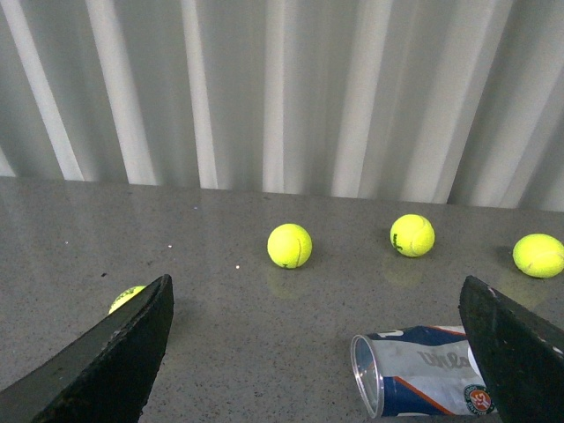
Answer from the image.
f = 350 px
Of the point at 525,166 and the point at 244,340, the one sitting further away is the point at 525,166.
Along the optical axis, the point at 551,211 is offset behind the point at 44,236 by 14.8 centimeters.
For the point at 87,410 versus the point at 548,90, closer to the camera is the point at 87,410.
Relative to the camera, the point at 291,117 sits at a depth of 65.4 centimeters.
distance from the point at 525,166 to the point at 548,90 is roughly 14.7 centimeters
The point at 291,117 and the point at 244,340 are 41.1 centimeters apart.
